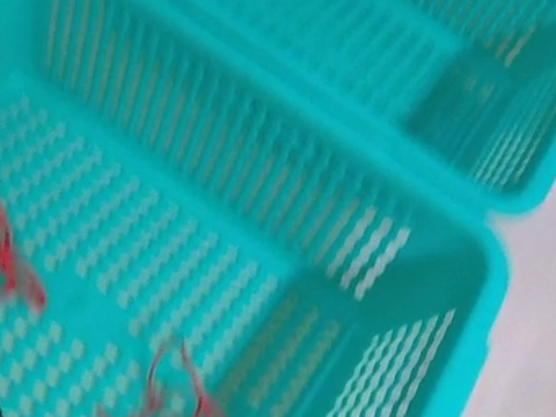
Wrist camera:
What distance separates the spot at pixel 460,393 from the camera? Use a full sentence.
The depth of the spot at pixel 460,393 is 28 cm.
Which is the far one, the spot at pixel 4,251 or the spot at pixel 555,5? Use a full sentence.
Of the pair the spot at pixel 4,251 and the spot at pixel 555,5, the one farther out is the spot at pixel 555,5.
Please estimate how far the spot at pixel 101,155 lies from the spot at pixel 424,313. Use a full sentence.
The direct distance between the spot at pixel 101,155 and the spot at pixel 424,313 works out to 22 cm.
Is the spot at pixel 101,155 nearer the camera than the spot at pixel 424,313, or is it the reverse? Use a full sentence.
The nearer to the camera, of the spot at pixel 101,155 and the spot at pixel 424,313, is the spot at pixel 424,313.
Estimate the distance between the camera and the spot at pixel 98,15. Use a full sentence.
Judging by eye, the spot at pixel 98,15 is 37 cm from the camera.
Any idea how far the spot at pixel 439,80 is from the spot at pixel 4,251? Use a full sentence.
The segment joining the spot at pixel 439,80 and the spot at pixel 4,251 has a length of 35 cm.
